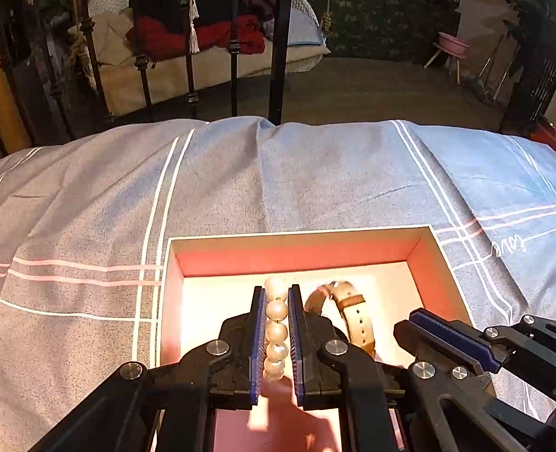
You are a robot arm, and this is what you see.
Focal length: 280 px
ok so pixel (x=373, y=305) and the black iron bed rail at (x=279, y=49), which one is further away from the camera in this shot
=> The black iron bed rail at (x=279, y=49)
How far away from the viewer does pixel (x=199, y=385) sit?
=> 6.4 cm
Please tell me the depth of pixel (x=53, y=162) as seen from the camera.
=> 26.7 cm
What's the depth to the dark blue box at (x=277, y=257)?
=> Not visible
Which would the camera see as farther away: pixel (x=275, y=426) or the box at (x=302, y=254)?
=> The box at (x=302, y=254)
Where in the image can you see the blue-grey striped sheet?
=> (x=62, y=210)
